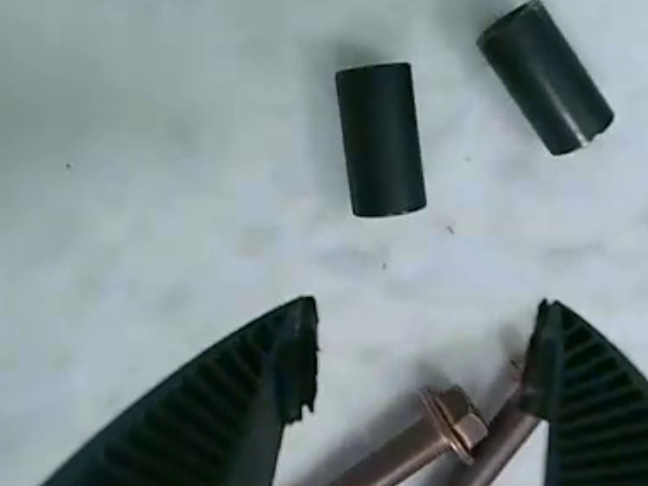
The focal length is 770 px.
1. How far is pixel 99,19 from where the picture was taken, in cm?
~16.8cm
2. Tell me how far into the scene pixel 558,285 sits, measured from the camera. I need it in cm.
~19.2cm
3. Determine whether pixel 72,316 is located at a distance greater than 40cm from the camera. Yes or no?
No
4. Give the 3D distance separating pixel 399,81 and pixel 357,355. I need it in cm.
~6.8cm
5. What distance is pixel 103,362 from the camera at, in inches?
~7.1in
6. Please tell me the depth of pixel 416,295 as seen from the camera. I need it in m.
~0.187m
